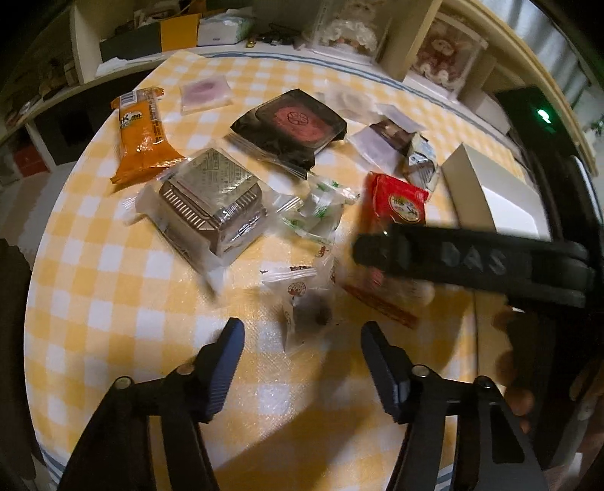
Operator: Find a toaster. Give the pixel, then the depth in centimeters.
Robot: Can't see any toaster.
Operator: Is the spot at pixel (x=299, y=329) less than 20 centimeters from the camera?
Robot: Yes.
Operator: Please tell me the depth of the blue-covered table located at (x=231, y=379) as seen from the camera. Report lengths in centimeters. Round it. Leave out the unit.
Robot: Blue-covered table not visible.
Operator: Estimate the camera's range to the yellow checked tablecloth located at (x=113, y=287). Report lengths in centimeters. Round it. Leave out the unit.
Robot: 14
